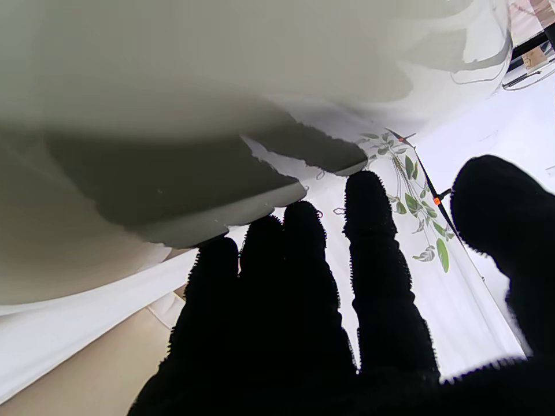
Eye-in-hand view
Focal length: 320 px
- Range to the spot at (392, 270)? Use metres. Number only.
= 0.100
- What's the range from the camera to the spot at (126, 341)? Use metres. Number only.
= 0.331
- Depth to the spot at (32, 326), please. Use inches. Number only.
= 11.5
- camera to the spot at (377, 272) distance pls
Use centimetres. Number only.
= 10.0
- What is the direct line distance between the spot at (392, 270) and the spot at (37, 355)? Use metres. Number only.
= 0.326
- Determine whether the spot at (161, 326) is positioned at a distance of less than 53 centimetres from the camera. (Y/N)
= Y
